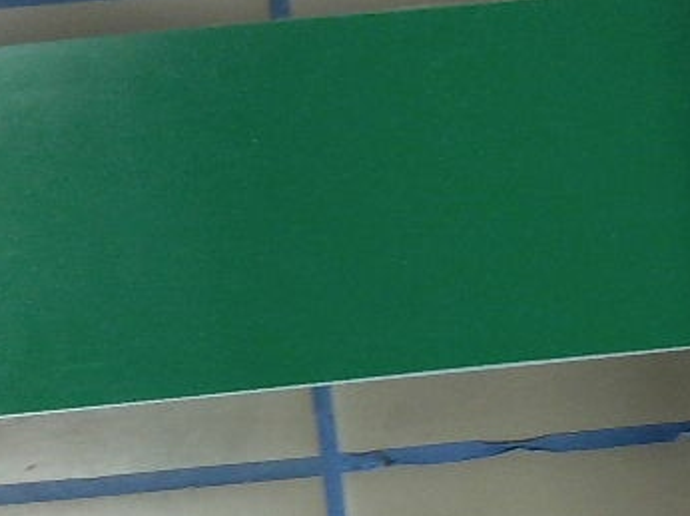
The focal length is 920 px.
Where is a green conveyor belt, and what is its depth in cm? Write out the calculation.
Location: (38, 228)
Endpoints: (401, 12), (436, 369)
Size in pixels = sqrt((436 - 401)^2 + (369 - 12)^2) = 359 px
True size: about 14.3 cm
Depth = focal length * true size / size in pixels = 920 * 14.3 / 359 = 36.6 cm
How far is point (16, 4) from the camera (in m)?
0.426
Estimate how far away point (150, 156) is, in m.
0.368
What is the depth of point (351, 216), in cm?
37.2
